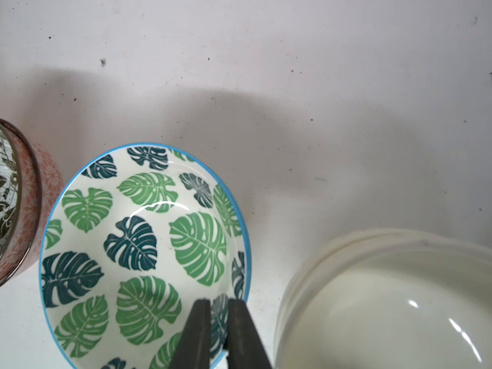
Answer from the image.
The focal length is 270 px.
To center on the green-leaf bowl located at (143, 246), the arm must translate left.
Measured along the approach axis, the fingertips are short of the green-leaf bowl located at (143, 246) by 3.3 in.
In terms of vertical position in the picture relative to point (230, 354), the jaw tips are further up.
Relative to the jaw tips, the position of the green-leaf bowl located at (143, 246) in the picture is higher.
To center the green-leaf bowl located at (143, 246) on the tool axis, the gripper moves 2.0 in to the left and 1.9 in down.
